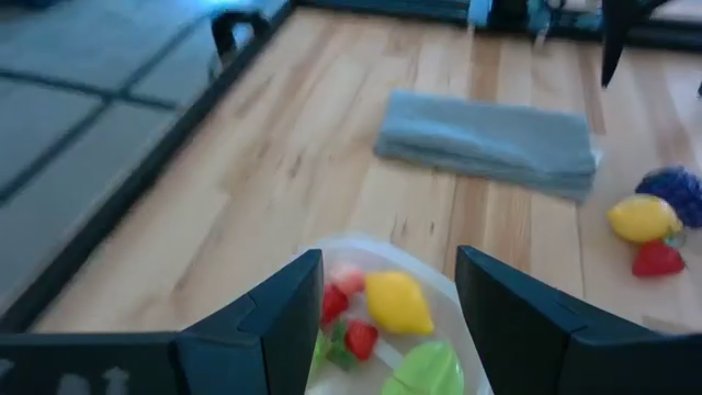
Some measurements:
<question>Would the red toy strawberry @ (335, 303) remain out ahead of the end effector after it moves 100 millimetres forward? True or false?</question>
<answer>true</answer>
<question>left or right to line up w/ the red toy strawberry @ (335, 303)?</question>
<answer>left</answer>
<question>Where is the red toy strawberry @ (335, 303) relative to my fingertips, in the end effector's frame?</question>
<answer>26 millimetres left, 115 millimetres down and 137 millimetres forward</answer>
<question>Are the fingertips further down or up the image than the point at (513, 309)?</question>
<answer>up</answer>
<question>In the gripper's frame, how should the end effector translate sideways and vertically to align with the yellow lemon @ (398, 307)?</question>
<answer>22 millimetres right and 108 millimetres down</answer>
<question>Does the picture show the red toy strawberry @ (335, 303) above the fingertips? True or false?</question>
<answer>false</answer>
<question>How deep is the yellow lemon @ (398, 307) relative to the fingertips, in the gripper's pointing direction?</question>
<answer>approximately 123 millimetres</answer>
